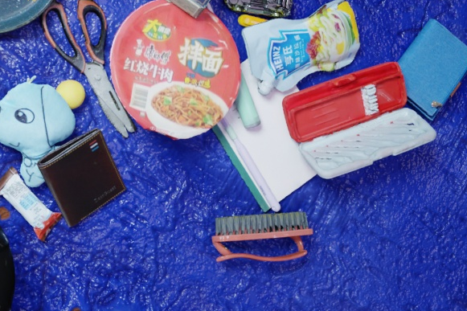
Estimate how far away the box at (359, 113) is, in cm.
110.3
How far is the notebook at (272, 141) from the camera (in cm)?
111.0
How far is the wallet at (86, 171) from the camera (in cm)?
100.0
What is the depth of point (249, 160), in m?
1.08
